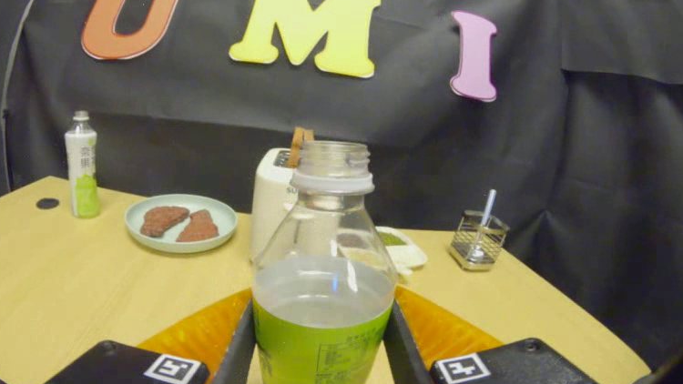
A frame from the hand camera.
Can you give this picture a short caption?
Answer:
A gripper holds an open bottle in front of a wooden table backed by black fabric.
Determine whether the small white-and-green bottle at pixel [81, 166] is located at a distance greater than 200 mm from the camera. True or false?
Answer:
true
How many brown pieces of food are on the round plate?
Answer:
There are two brown pieces of food on the plate.
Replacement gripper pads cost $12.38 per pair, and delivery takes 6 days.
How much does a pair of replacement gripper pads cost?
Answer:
A pair of replacement gripper pads costs $12.38.
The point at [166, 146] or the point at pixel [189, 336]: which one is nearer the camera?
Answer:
point at pixel [189, 336]
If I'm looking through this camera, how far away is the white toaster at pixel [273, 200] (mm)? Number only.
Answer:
346
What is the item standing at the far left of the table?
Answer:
A white and green bottle
